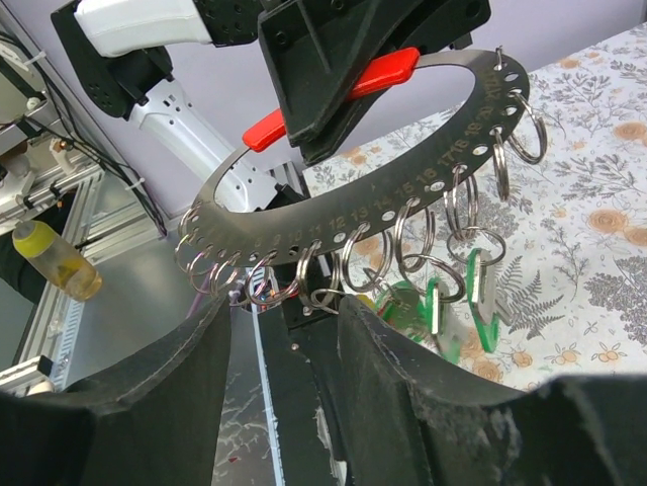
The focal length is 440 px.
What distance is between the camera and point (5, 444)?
3.4 centimetres

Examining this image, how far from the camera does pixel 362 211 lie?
0.449 ft

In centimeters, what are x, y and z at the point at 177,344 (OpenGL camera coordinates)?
(-3.2, -2.2, -9.4)

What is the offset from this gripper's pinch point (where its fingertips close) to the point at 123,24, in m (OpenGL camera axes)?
(-0.175, 0.226, -0.250)

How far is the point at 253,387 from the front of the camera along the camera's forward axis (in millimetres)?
554

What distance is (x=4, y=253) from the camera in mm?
1285

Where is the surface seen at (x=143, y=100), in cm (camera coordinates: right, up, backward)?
(-20.9, 16.4, -48.8)

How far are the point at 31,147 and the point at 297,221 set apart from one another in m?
1.42

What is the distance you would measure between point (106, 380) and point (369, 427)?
0.05m

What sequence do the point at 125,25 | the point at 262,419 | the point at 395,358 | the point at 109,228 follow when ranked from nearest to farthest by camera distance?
the point at 395,358 → the point at 125,25 → the point at 262,419 → the point at 109,228

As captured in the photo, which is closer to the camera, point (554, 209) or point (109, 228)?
point (554, 209)

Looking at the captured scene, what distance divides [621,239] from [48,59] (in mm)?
842

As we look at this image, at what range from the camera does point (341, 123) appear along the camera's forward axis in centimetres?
17.8

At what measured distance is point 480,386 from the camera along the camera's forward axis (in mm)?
74

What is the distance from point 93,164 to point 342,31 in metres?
1.19

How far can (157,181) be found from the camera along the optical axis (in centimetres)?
84.4

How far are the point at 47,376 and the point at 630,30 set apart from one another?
1173 mm

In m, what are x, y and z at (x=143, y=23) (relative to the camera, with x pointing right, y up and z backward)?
(-0.166, 0.201, -0.387)

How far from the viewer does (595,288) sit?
0.51 metres

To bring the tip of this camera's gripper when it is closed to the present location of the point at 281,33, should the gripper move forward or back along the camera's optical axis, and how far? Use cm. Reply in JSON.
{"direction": "forward", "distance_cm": 5.5}

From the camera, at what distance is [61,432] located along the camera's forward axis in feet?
0.14

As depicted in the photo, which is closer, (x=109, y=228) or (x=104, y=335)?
(x=104, y=335)

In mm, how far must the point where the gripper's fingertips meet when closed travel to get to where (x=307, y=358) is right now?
414

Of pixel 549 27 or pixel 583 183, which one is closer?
pixel 583 183

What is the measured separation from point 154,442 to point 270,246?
89mm

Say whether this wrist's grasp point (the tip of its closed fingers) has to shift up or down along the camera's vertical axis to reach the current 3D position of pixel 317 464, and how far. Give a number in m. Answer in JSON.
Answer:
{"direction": "down", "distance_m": 0.217}

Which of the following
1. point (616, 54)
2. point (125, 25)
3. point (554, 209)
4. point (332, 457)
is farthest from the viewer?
point (616, 54)
